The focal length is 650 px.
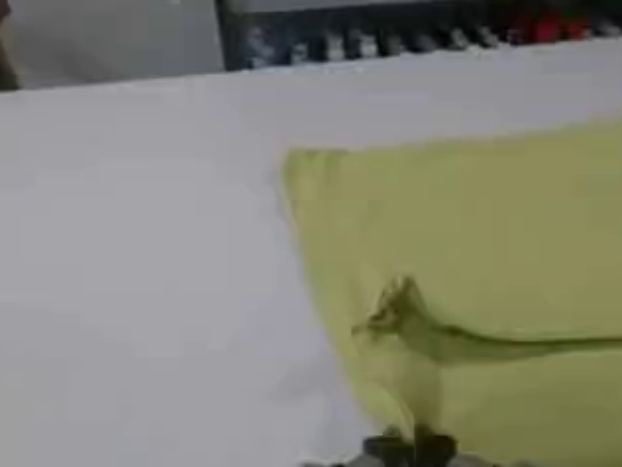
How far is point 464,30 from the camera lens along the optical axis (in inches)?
59.74

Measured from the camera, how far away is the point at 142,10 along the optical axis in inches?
72.05

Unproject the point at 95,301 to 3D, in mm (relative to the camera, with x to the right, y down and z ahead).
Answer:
(-107, 34, 332)

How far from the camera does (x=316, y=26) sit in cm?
152.9

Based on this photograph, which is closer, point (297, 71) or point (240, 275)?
point (240, 275)

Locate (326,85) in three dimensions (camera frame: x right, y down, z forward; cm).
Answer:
(1.6, -13.0, 58.9)

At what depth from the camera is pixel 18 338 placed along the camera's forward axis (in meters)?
0.312

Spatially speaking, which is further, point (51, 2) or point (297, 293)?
point (51, 2)

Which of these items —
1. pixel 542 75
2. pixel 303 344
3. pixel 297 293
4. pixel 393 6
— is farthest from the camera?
pixel 393 6

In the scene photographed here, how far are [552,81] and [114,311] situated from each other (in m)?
0.427

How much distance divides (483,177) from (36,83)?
1.784 m

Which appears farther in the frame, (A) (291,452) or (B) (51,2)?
(B) (51,2)

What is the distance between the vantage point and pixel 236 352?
28.9 cm

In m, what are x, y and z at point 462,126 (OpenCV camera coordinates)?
(0.115, -0.081, 0.491)

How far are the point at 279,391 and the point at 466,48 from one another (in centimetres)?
129.5

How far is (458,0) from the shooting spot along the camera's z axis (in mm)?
1551

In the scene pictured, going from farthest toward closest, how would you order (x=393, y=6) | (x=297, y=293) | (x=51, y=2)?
(x=51, y=2)
(x=393, y=6)
(x=297, y=293)

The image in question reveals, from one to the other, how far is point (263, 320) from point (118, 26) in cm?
172.4

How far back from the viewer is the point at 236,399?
264mm

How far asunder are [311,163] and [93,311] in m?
0.174

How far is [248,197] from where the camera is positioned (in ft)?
1.366

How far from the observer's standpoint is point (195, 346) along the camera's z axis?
0.967ft

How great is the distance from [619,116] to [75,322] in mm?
404
